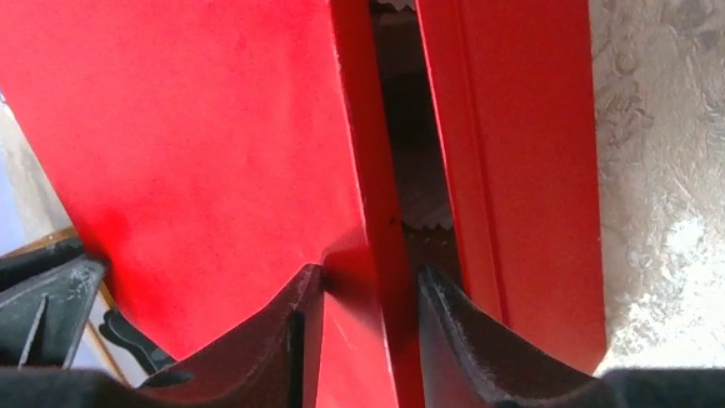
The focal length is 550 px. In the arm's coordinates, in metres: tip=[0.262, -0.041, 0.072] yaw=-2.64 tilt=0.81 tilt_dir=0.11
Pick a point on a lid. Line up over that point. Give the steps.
Lid: pixel (174, 96)
Where the gripper would land: (497, 187)
Error right in the picture ≈ -0.065 m
Error up in the picture ≈ 0.038 m
Picture right, in the arm's axes = (cos(yaw), sin(yaw)) = (cos(-2.64), sin(-2.64)) = (-0.877, -0.481)
Picture up, in the arm's axes = (-sin(yaw), cos(yaw)) = (0.481, -0.877)
Move = error right · picture right + error up · picture up = -0.065 · (-0.877, -0.481) + 0.038 · (0.481, -0.877) = (0.075, -0.002) m
Goal = tip + move = (0.262, -0.041) + (0.075, -0.002) = (0.337, -0.043) m
Distance to move = √(0.075² + (-0.002)²) = 0.075 m
Lined up before the move (within 0.02 m)? 0.075 ≥ 0.02, so no
